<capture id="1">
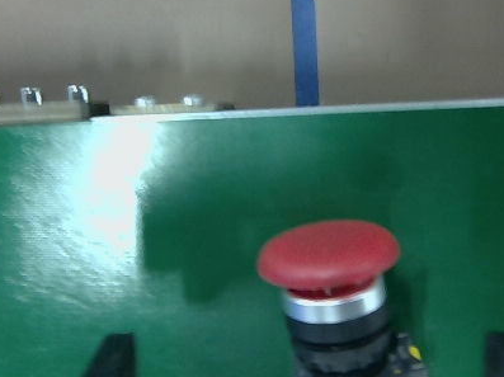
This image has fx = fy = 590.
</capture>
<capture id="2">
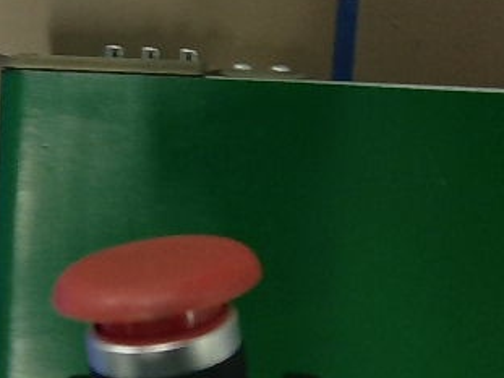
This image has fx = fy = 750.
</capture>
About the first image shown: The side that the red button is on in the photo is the right.
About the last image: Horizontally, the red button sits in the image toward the left.
